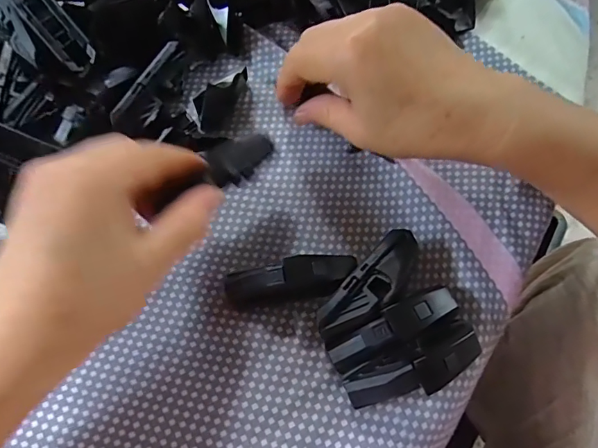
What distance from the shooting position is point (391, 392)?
0.688 feet

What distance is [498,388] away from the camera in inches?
14.57

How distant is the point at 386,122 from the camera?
0.706 feet

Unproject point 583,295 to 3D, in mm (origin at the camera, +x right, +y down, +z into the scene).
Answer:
(201, 51, 312)

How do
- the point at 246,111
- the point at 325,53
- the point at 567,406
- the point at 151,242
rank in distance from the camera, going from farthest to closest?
the point at 567,406 → the point at 246,111 → the point at 325,53 → the point at 151,242

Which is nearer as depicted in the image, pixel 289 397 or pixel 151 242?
pixel 151 242

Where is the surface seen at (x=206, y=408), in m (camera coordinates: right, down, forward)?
(-0.047, 0.094, 0.225)

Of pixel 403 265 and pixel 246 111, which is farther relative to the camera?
pixel 246 111

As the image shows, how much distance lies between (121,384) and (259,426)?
2.95 inches

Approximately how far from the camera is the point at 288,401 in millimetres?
227

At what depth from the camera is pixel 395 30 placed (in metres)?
0.21

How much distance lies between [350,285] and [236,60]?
177 mm

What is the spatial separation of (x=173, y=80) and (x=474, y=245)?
0.21m

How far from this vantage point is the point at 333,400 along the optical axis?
8.97 inches

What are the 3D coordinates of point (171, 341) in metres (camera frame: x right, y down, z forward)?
(-0.068, 0.063, 0.237)

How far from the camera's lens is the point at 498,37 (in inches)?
12.40

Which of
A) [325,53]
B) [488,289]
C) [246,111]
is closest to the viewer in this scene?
[325,53]

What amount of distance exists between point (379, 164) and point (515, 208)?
3.34 inches

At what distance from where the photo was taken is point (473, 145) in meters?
0.21

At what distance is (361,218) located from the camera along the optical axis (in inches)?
10.39

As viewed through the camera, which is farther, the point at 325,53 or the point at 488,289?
the point at 488,289

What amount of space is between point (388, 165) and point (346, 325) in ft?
0.34

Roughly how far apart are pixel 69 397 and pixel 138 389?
3.6 cm
